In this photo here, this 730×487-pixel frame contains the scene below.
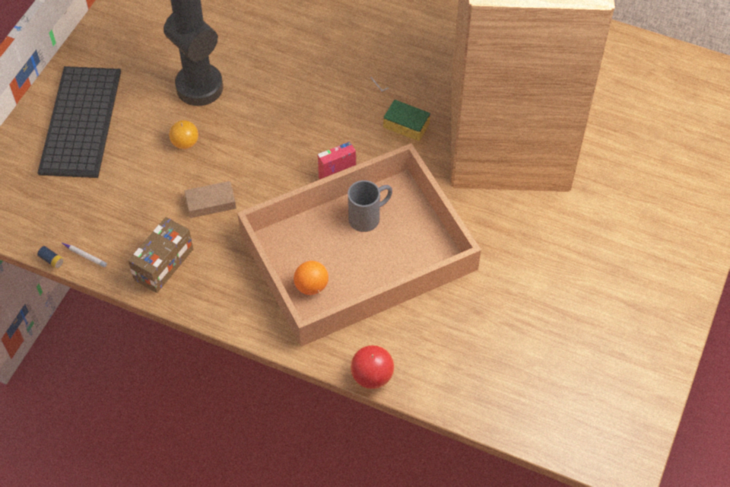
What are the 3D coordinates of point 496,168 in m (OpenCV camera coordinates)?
(0.275, -0.156, 2.597)

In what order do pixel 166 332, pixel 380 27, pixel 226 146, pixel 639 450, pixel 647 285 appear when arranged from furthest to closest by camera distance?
pixel 166 332, pixel 380 27, pixel 226 146, pixel 647 285, pixel 639 450

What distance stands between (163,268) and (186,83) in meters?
0.488

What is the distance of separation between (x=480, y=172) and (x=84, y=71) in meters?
0.932

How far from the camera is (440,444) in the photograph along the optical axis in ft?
10.235

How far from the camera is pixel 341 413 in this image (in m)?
3.166

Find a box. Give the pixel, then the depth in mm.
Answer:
(336, 160), 2603 mm

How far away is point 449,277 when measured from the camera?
2516 millimetres

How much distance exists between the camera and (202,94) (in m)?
2.757

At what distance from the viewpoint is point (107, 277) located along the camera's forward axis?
2539 mm

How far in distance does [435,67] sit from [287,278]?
651 millimetres

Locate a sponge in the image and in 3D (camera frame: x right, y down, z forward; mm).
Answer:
(406, 119), at (90, -269, 2715)

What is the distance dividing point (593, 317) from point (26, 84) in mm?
1353

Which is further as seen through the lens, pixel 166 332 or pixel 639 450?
pixel 166 332

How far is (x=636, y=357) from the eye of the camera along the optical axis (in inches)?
96.04

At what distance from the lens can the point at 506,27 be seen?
7.359 feet

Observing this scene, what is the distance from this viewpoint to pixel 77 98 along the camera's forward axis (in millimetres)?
2775

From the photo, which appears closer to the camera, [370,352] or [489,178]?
[370,352]

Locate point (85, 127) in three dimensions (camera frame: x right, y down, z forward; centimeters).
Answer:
(-61.2, -25.4, 273.0)
